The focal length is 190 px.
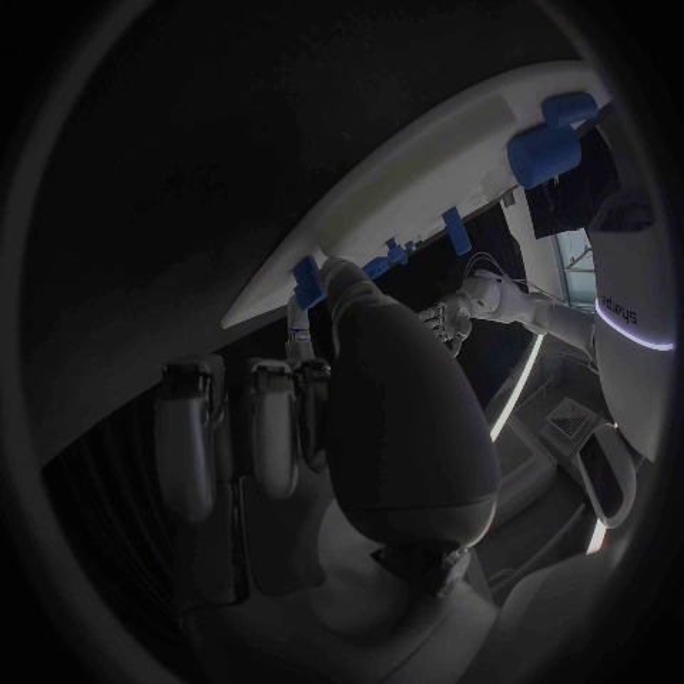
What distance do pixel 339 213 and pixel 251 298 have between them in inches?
3.43

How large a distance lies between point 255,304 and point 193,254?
95 millimetres

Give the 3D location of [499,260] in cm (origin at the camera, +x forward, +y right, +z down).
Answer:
(121.8, 136.2, -55.2)

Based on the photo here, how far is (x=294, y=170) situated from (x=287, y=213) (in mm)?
23

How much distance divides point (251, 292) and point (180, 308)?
5.0cm

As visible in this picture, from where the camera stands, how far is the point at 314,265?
0.403 ft

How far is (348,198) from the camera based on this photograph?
78 mm

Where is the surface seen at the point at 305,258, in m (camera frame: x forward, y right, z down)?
(0.123, -0.022, -0.045)

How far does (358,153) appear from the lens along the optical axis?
0.063m

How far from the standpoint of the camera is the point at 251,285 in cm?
12.2

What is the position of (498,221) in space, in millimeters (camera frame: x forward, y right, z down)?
(1193, 1393, -838)

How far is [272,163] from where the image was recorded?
4.9 cm

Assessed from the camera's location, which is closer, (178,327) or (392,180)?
(392,180)

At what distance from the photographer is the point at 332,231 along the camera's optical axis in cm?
8.7

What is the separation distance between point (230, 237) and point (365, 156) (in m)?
0.064

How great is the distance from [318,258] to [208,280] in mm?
77

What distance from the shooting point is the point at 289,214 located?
8.1 cm

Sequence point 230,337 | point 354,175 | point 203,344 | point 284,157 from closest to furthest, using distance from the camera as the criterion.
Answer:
point 284,157 → point 354,175 → point 203,344 → point 230,337

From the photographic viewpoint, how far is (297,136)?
43 millimetres

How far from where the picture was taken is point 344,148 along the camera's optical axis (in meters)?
0.058

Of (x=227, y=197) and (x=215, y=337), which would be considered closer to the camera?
(x=227, y=197)

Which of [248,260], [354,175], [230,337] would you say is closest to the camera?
[354,175]
